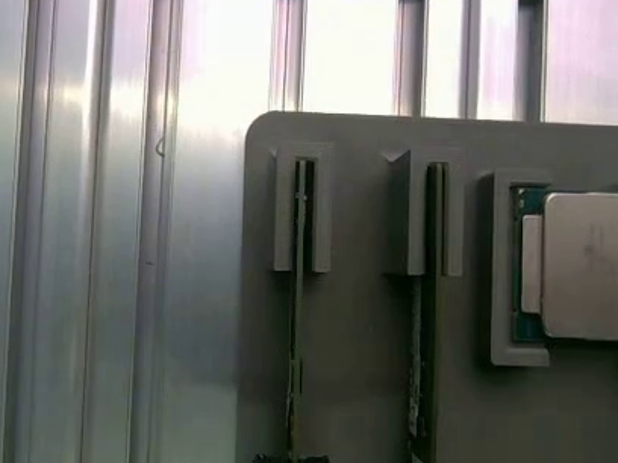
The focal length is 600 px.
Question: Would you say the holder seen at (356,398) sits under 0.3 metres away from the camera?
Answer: Yep

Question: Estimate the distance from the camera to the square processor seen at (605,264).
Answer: I'd estimate 0.179 metres.

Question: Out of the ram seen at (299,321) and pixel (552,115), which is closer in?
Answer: The ram seen at (299,321), I think.

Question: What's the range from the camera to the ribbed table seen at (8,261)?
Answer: It's 0.181 metres away.

